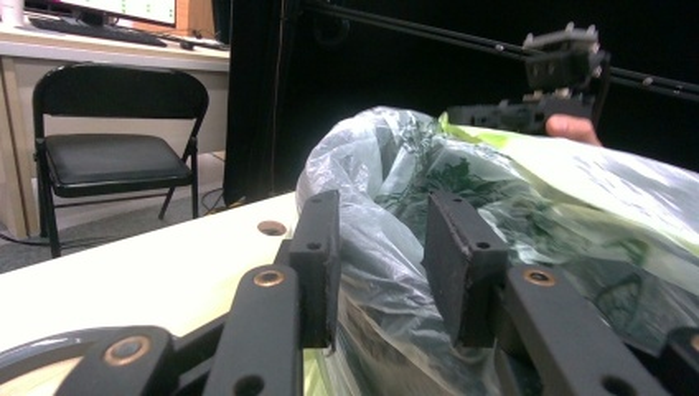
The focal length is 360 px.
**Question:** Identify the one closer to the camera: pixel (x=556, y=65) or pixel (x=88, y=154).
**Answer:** pixel (x=556, y=65)

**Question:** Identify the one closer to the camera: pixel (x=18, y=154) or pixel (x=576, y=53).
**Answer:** pixel (x=576, y=53)

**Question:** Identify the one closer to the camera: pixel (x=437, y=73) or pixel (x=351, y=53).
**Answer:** pixel (x=437, y=73)

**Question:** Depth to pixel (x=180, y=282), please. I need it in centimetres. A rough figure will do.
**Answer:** 45

